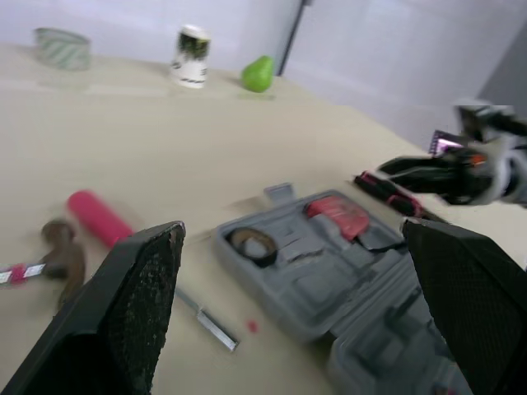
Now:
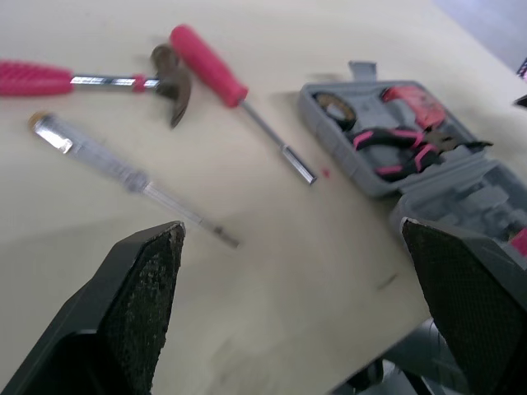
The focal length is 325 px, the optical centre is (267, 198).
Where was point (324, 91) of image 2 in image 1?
[239, 228]
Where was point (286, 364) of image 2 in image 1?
out of view
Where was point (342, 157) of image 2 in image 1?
[267, 302]
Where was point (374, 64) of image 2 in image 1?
[289, 185]
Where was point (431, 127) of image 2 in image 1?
[357, 237]
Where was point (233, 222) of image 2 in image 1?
out of view
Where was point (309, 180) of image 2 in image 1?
[231, 347]
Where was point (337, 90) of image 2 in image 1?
[253, 223]
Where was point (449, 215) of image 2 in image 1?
[392, 341]
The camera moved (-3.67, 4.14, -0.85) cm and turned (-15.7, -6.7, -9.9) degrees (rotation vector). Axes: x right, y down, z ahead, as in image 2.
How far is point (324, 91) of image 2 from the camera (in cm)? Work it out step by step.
In image 1: (239, 228)
Lens distortion: small
With the camera's turn undone = (239, 228) rotated by (15.7, 6.7, 9.9) degrees = (280, 137)
Parallax in y = 137 − 91 = 46 px
Pixels from centre = 137 − 198 = -61 px
Depth = (focal length × move down − pixels from centre × move ahead) ÷ parallax = (325 × 4.14 − (-61) × (-0.85)) ÷ 46 = (1345.5 − 51.85) ÷ 46 = 1293.65 ÷ 46 = 28.1 cm
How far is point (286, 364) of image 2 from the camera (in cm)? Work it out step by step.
In image 1: out of view, so can't triangulate
Depth ≈ 14.7 cm
